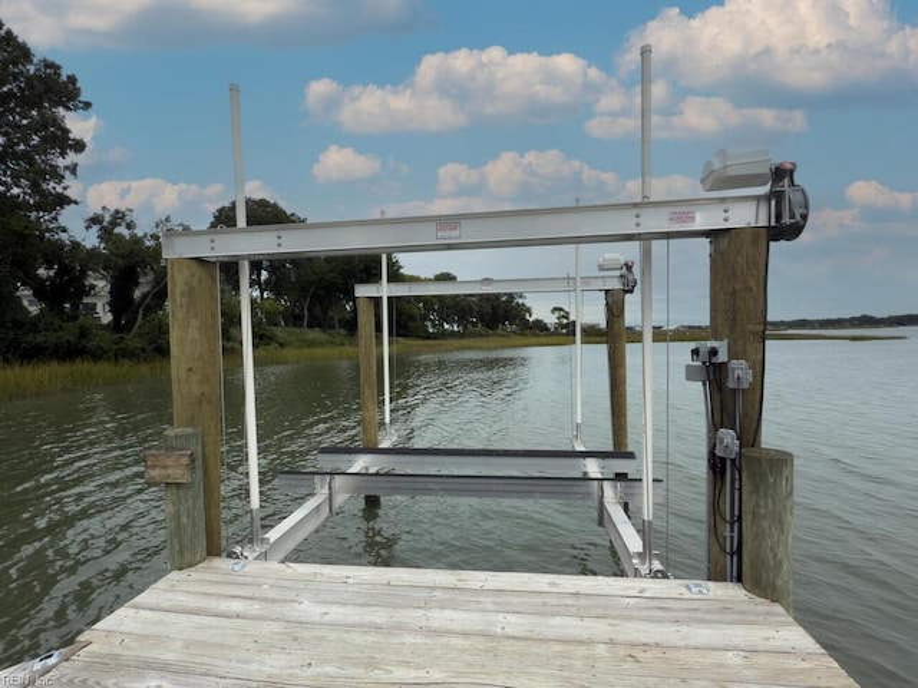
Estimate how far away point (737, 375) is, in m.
3.10
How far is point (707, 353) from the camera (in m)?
3.26
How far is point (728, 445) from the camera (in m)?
3.16
